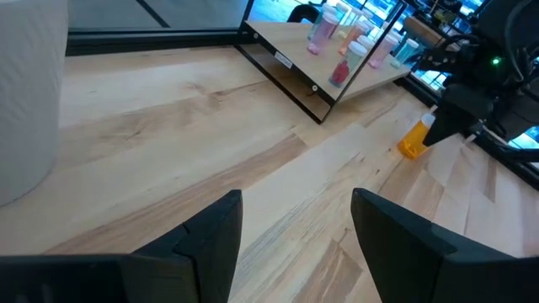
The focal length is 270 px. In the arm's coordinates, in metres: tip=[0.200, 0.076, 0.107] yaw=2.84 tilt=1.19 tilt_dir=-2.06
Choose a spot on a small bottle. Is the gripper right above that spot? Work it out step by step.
Small bottle: pixel (356, 51)
Going straight down, the gripper lands at: (210, 299)
Gap right in the picture ~ 0.122 m
Gap up in the picture ~ 0.295 m
Picture right, in the arm's axes = (cos(yaw), sin(yaw)) = (cos(2.84), sin(2.84)) = (-0.955, 0.297)
Picture up, in the arm's axes = (-sin(yaw), cos(yaw)) = (-0.297, -0.955)
Move = gap right * picture right + gap up * picture up = 0.122 * (-0.955, 0.297) + 0.295 * (-0.297, -0.955) = (-0.204, -0.245) m
Goal = tip + move = (0.200, 0.076) + (-0.204, -0.245) = (-0.004, -0.169) m
Length of the move = sqrt((-0.204)**2 + (-0.245)**2) = 0.319 m
Lined up (within 0.02 m)? 0.319 >= 0.02, so no
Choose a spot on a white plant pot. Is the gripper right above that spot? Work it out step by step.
White plant pot: pixel (32, 18)
Going straight down, the gripper lands at: (210, 299)
Gap right in the picture ~ -0.122 m
Gap up in the picture ~ 0.055 m
Picture right, in the arm's axes = (cos(yaw), sin(yaw)) = (cos(2.84), sin(2.84)) = (-0.955, 0.297)
Picture up, in the arm's axes = (-sin(yaw), cos(yaw)) = (-0.297, -0.955)
Move = gap right * picture right + gap up * picture up = -0.122 * (-0.955, 0.297) + 0.055 * (-0.297, -0.955) = (0.100, -0.089) m
Goal = tip + move = (0.200, 0.076) + (0.100, -0.089) = (0.300, -0.013) m
Length of the move = sqrt(0.100**2 + (-0.089)**2) = 0.134 m
Lined up (within 0.02 m)? 0.134 >= 0.02, so no
